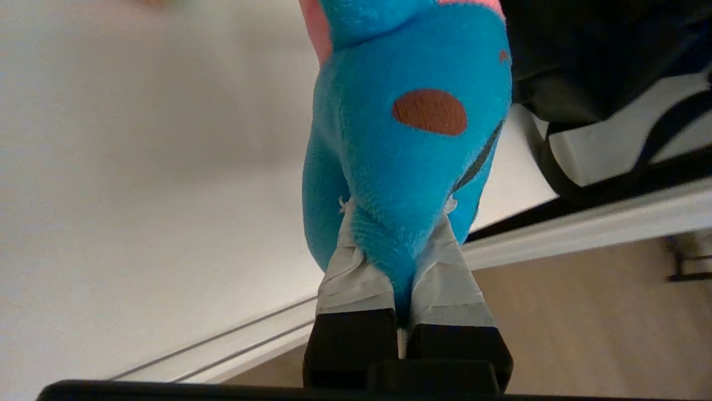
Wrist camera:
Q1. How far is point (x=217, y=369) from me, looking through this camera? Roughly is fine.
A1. Approx. 60 centimeters

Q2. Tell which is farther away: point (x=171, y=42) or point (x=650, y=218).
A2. Point (x=650, y=218)

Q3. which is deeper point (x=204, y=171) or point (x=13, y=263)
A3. Point (x=204, y=171)

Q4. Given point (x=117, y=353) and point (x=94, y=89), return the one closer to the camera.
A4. Point (x=94, y=89)

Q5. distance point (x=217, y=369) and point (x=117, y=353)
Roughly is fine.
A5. Approx. 15 centimeters

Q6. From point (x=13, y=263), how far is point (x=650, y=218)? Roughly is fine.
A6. Approx. 82 centimeters

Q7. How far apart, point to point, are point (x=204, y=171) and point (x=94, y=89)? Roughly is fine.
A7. Approx. 46 centimeters

